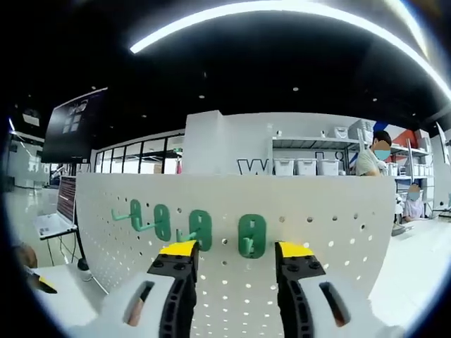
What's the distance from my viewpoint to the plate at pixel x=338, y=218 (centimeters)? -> 10.8
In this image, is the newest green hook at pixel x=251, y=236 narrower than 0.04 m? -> Yes
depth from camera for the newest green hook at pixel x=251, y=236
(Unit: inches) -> 5.0
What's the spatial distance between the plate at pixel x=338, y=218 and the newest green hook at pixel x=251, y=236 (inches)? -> 3.3
